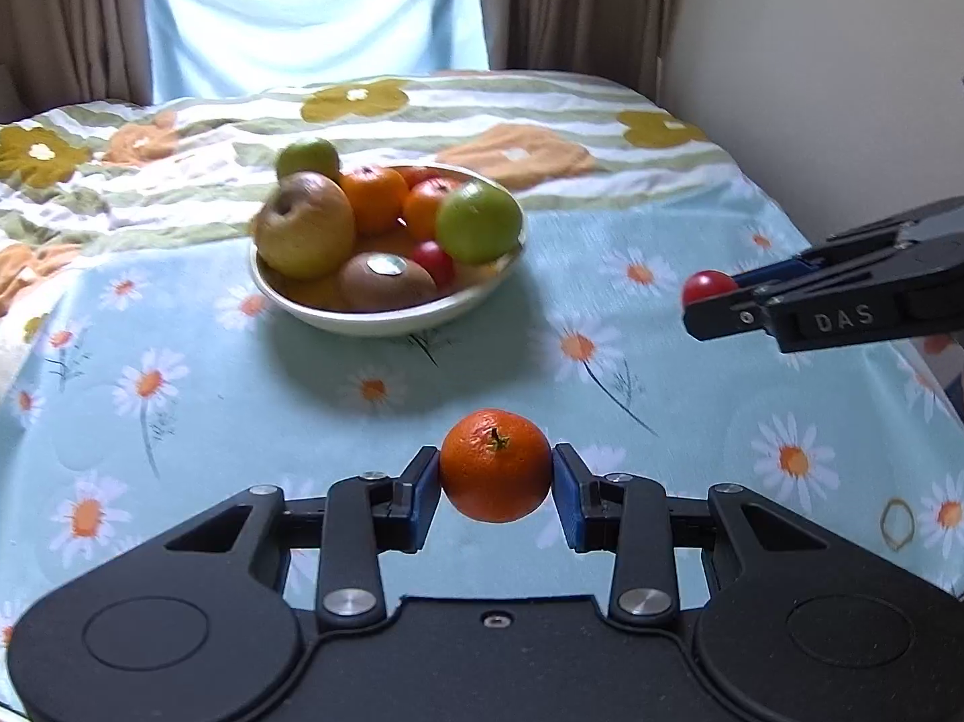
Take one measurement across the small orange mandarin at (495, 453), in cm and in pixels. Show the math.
Real span: about 3.4 cm
Edge pixels: (495, 408), (495, 523)
Apparent span = 523 - 408 = 115 px
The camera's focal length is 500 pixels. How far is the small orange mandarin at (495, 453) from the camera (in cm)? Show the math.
Distance = focal length * real span / apparent span = 500 * 3.4 / 115 = 14.8 cm
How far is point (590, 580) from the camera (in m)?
0.21
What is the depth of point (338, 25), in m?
1.29
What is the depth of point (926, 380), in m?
0.26
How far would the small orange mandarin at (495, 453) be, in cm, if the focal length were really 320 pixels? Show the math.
Distance = focal length * real span / apparent span = 320 * 3.4 / 115 = 9.5 cm
